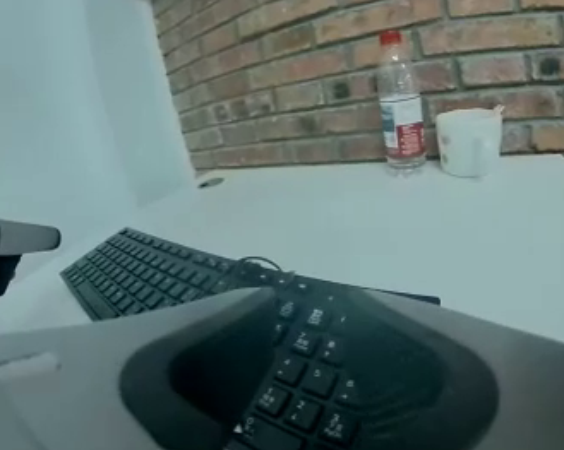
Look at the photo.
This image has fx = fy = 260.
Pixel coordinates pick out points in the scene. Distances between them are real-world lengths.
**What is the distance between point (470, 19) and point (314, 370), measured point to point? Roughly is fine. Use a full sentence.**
Taking depth into account, point (470, 19) and point (314, 370) are 483 mm apart.

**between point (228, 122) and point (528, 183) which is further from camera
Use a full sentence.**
Of the two, point (228, 122) and point (528, 183), the farther is point (228, 122).

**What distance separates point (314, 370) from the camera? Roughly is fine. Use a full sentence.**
Along the camera's viewing axis, point (314, 370) is 142 mm out.

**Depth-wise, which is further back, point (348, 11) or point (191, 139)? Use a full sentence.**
Of point (348, 11) and point (191, 139), the one with the larger depth is point (191, 139).

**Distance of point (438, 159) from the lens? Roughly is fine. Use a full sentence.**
The z-distance from the camera to point (438, 159) is 396 mm.

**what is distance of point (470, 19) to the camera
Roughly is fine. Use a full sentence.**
The depth of point (470, 19) is 252 mm.

